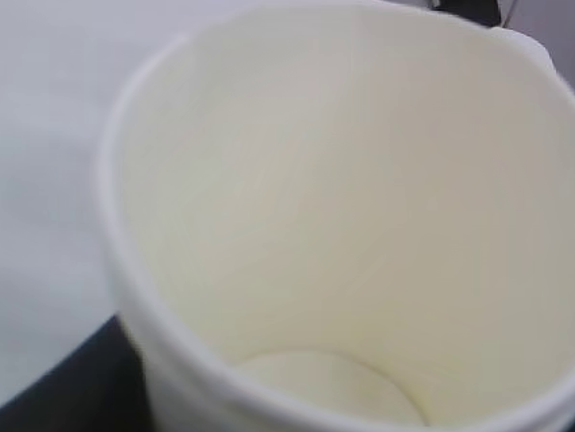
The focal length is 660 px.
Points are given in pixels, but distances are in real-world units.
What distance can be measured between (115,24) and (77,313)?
0.226m

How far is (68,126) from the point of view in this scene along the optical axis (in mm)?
316

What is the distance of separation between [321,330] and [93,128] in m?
0.212

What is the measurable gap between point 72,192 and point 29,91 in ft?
0.271

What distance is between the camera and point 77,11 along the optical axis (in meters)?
0.407

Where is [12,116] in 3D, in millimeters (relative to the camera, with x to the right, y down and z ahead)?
(-128, -47, 314)

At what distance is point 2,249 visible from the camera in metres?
0.251

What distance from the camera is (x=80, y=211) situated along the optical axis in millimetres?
273

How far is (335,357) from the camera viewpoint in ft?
0.480

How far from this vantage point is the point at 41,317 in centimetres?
23.1

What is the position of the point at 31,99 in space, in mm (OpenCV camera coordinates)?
(-125, -57, 328)

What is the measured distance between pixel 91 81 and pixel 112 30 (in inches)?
2.47

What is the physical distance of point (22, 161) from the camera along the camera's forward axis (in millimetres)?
291

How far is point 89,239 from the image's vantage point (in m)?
0.262

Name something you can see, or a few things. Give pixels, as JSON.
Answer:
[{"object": "paper cup", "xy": [375, 245]}]
